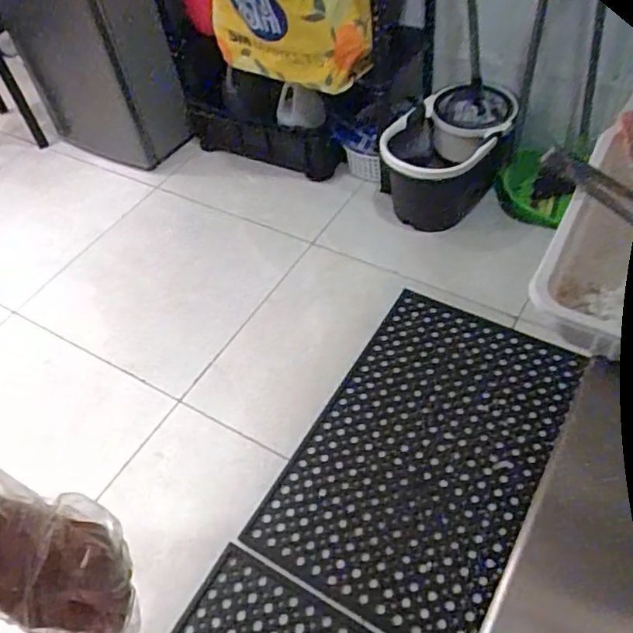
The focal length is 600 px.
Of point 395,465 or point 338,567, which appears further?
point 395,465

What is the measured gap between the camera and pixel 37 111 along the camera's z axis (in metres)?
2.197

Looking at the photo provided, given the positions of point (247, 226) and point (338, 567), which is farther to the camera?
point (247, 226)

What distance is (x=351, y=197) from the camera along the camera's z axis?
6.026ft

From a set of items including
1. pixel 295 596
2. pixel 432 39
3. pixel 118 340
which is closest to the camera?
pixel 295 596

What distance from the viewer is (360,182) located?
1840 millimetres

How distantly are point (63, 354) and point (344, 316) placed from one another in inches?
28.92

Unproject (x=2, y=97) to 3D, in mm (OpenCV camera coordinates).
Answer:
(-1139, -795, 2177)

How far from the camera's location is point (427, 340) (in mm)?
1457

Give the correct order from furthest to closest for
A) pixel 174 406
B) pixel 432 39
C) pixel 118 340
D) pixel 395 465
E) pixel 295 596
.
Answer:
pixel 432 39
pixel 118 340
pixel 174 406
pixel 395 465
pixel 295 596

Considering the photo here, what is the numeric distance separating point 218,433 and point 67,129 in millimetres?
1609

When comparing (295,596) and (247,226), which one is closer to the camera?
(295,596)

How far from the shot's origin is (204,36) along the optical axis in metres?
1.673

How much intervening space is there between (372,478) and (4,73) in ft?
6.331

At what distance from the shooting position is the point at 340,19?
4.618 ft

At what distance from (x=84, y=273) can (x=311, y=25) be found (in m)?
0.904

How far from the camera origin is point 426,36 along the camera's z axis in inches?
69.58

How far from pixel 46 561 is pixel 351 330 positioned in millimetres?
1146

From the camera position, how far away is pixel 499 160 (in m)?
1.783

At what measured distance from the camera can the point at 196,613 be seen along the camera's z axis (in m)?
1.100

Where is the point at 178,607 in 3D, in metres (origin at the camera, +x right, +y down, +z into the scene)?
(-0.254, 0.537, 1.105)

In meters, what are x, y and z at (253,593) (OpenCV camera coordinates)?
(-0.117, 0.515, 1.114)

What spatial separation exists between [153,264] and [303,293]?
458 mm
